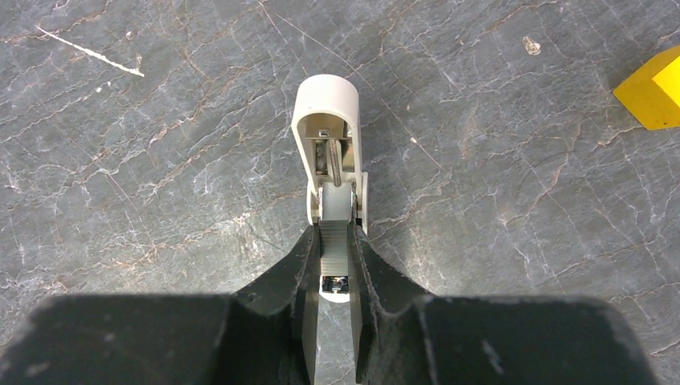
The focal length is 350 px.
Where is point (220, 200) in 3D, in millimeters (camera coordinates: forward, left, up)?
(186, 63, -3)

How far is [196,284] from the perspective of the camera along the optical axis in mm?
191

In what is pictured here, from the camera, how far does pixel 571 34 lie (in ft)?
0.535

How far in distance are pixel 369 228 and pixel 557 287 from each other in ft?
0.320

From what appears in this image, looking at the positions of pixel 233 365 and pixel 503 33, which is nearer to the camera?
pixel 233 365

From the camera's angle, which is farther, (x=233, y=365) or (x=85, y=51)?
(x=85, y=51)

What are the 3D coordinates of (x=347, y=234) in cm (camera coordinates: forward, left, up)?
(14.7, -0.4, -1.7)

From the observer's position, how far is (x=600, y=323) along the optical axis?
0.105 feet

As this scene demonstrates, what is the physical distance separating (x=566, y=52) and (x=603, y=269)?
10.6cm

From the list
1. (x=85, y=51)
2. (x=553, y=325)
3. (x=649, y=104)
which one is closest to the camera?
(x=553, y=325)

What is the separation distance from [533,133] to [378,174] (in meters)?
0.077

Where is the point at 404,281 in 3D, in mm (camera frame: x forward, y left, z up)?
(88, -17, -22)

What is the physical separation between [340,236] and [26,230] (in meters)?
0.188

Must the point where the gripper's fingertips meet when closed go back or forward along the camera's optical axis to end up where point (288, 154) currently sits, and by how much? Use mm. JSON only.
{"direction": "forward", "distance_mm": 31}

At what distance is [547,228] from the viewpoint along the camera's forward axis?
0.555ft

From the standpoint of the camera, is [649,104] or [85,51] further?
[85,51]

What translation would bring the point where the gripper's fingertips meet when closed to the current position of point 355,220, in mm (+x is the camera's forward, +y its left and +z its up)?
(9, -10, 5)

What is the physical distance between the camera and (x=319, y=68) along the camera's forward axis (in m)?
0.177

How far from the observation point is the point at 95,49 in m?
0.189

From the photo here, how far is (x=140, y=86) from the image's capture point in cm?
18.7

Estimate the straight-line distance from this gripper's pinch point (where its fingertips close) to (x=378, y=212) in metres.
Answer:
0.036

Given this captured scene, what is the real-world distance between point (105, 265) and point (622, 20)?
29.4 centimetres

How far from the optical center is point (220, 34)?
0.181 m

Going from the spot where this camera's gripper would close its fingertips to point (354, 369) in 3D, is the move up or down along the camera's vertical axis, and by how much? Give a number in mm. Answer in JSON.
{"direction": "down", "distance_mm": 77}

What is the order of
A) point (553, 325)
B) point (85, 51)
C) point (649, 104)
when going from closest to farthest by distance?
1. point (553, 325)
2. point (649, 104)
3. point (85, 51)

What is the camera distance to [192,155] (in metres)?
0.187

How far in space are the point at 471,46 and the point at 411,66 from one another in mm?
30
